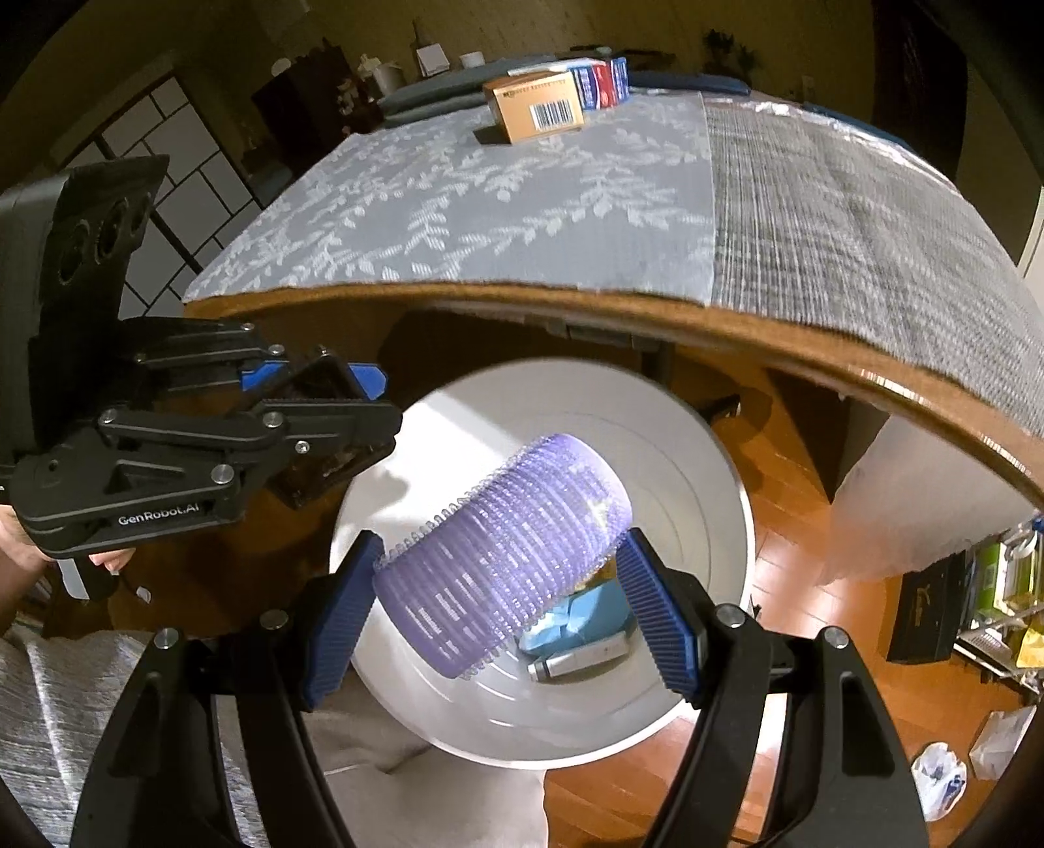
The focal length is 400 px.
**Question:** Looking at the frame, which way is the white round trash bin located at x=498, y=717 from the purple hair roller located at x=473, y=578, up or down?
**Answer:** Down

**Question:** To be at the purple hair roller located at x=473, y=578, must the white round trash bin located at x=498, y=717 go farther from the camera or closer to it?
**Answer:** Closer

